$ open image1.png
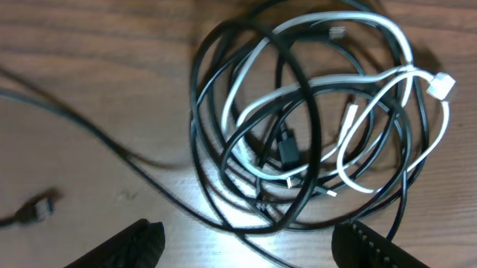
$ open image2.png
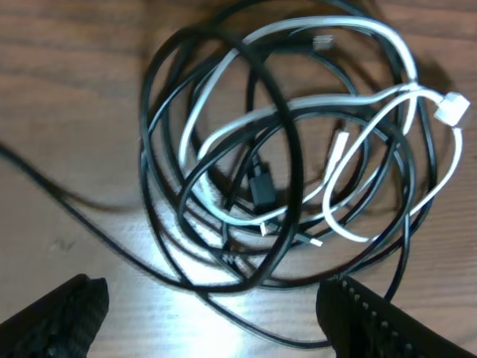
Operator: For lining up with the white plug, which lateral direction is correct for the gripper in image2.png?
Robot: right
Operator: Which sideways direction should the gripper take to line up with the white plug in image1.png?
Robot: right
